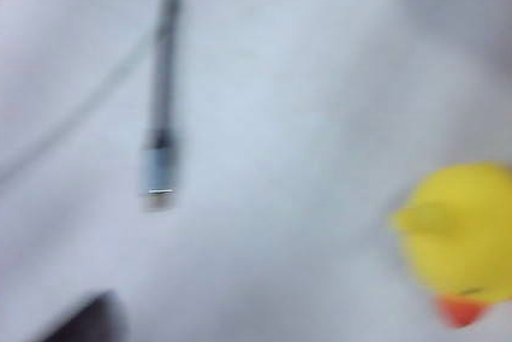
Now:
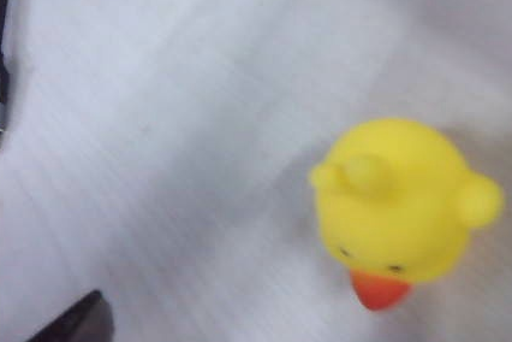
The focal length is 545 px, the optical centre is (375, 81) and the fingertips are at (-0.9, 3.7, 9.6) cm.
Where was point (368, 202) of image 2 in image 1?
[440, 240]
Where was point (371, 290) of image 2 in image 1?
[452, 311]
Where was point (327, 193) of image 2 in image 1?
[406, 234]
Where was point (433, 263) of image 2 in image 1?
[500, 285]
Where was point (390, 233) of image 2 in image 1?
[457, 263]
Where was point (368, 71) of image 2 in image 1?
[448, 119]
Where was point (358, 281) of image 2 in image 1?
[437, 302]
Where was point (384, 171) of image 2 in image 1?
[448, 216]
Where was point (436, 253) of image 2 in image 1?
[502, 278]
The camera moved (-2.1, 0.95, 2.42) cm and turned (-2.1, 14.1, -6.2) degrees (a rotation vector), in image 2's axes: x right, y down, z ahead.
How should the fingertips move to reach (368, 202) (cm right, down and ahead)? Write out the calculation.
In image 1: (440, 240)
Lens distortion: small
Corrected for the turn = (440, 240) rotated by (2.1, -14.1, 6.2) degrees = (289, 218)
Disparity in x = 289 - 368 = -79 px
Pixels from centre = 289 - 375 = -86 px
Depth = (focal length × move right - pixels from centre × move ahead) / disparity = (545 × (-2.1) - (-86) × 2.42) / (-79) = (-1144.5 - (-208.12)) / (-79) = -936.38 / (-79) = 11.9 cm
Right of the camera = (x - centre x) × depth / focal length = (368 - 375) × 11.9 / 545 = -0.2 cm
Down from the camera = (y - centre y) × depth / focal length = (202 - 81) × 11.9 / 545 = 2.6 cm
Offset = (right, down, depth) - fingertips = (-0.2, 2.6, 11.9) - (-0.9, 3.7, 9.6) = (0.7, -1.1, 2.3) cm
Between the fingers? no
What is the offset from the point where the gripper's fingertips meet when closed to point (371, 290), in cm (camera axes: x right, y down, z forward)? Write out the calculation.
In image 1: (452, 311)
Lens distortion: small
Corrected for the turn = (452, 311) rotated by (2.1, -14.1, 6.2) degrees = (293, 288)
Disparity in x = 293 - 371 = -78 px
Pixels from centre = 293 - 375 = -82 px
Depth = (focal length × move right - pixels from centre × move ahead) / disparity = (545 × (-2.1) - (-82) × 2.42) / (-78) = (-1144.5 - (-198.44)) / (-78) = -946.06 / (-78) = 12.1 cm
Right of the camera = (x - centre x) × depth / focal length = (371 - 375) × 12.1 / 545 = -0.1 cm
Down from the camera = (y - centre y) × depth / focal length = (290 - 81) × 12.1 / 545 = 4.6 cm
Offset = (right, down, depth) - fingertips = (-0.1, 4.6, 12.1) - (-0.9, 3.7, 9.6) = (0.8, 0.9, 2.5) cm
Between the fingers? no
